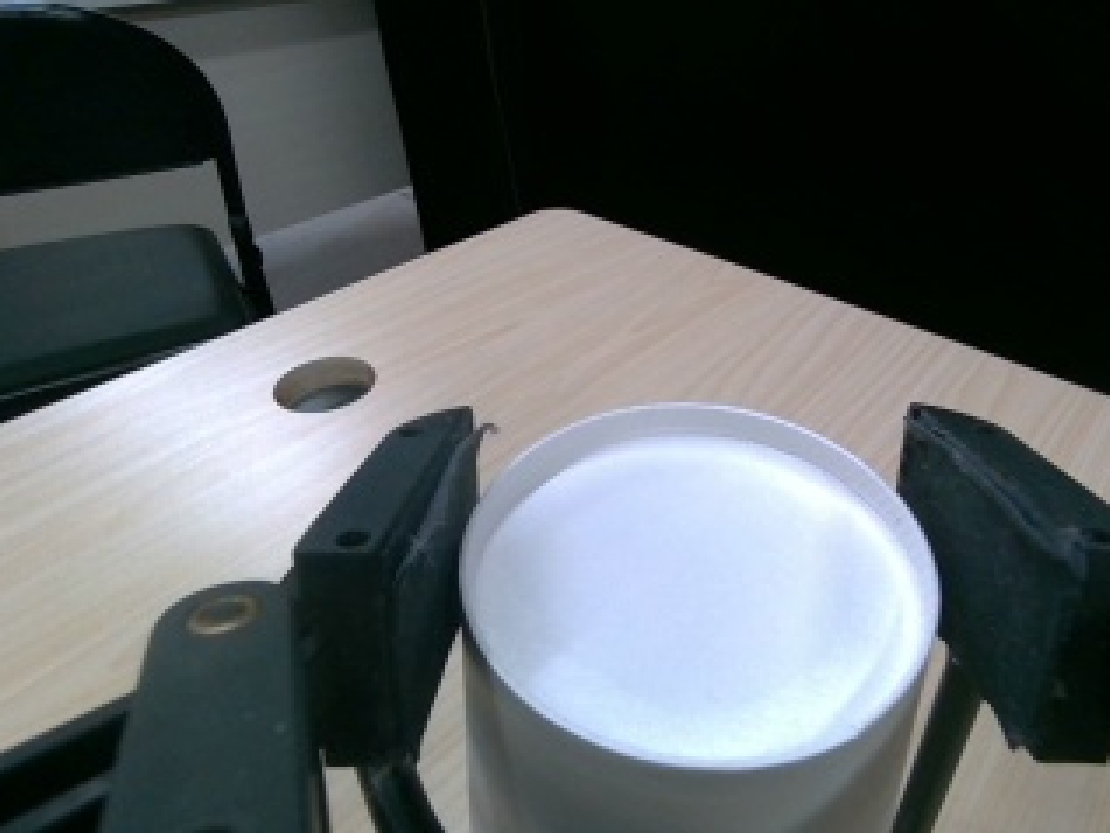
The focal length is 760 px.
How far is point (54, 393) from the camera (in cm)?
82.8
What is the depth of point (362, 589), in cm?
6.8
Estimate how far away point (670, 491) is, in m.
0.094
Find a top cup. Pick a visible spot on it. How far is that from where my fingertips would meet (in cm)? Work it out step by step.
Where the fingertips would meet: pixel (681, 463), depth ≈ 11.4 cm
Top cup: pixel (698, 589), depth ≈ 8.3 cm
Ahead = object depth - fingertip depth = 8.3 - 11.4 = -3.1 cm
Right of the fingertips ≈ -0.1 cm
Down from the fingertips ≈ 1.2 cm
Distance = sqrt(ahead^2 + right^2 + down^2) = sqrt((-3.1)^2 + (-0.1)^2 + 1.2^2) = 3.3 cm
